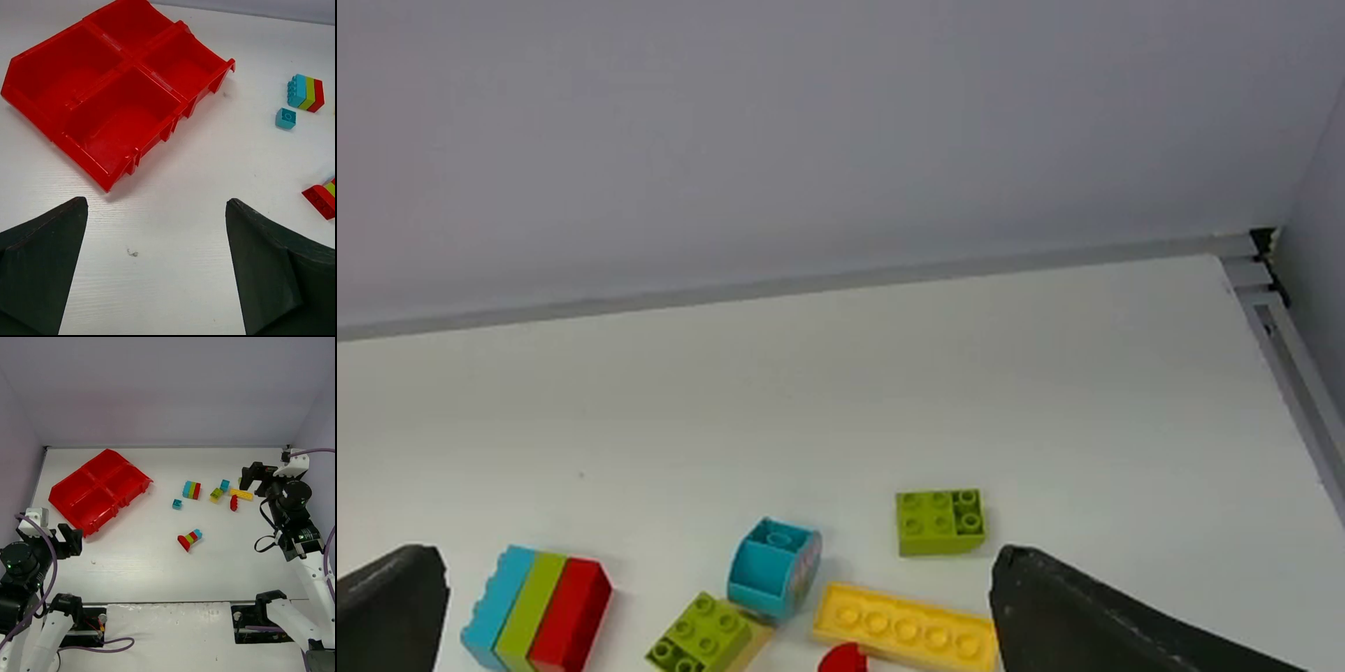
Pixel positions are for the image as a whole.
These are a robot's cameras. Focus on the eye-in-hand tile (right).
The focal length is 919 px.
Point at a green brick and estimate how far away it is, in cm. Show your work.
Location: (939, 517)
Opposite edges: (898, 526), (986, 521)
Span in the image = √((986 - 898)² + (526 - 521)²) = 88 px
Physical span ≈ 4.7 cm
Distance from the camera = focal length · physical span / span in the image = 919 · 4.7 / 88 = 49.1 cm
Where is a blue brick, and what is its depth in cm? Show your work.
Location: (774, 568)
Opposite edges: (736, 548), (809, 585)
Span in the image = √((809 - 736)² + (585 - 548)²) = 82 px
Physical span ≈ 4.5 cm
Distance from the camera = focal length · physical span / span in the image = 919 · 4.5 / 82 = 50.4 cm
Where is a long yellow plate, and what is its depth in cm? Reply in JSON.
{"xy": [905, 631], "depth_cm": 47.9}
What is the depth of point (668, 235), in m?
0.660
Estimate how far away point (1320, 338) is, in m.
0.586
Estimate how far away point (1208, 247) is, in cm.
63.6
